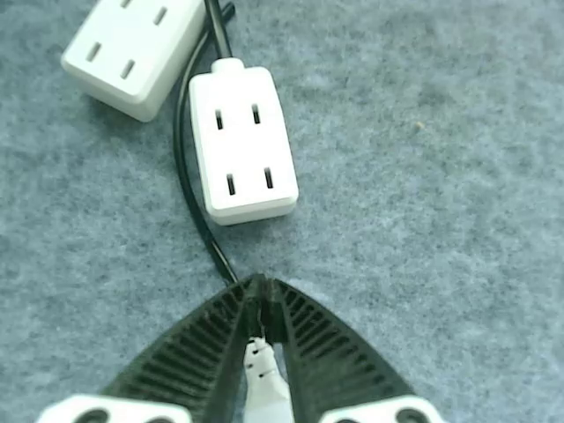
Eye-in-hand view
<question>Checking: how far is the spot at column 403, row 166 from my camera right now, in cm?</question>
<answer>14.9</answer>
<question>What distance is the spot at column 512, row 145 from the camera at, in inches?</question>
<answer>6.0</answer>
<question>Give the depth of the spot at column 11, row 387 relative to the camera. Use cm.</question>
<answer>12.6</answer>
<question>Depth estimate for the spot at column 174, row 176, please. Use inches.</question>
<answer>5.6</answer>
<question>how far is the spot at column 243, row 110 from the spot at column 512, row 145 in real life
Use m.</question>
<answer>0.103</answer>
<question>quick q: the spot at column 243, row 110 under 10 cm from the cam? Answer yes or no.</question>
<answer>no</answer>
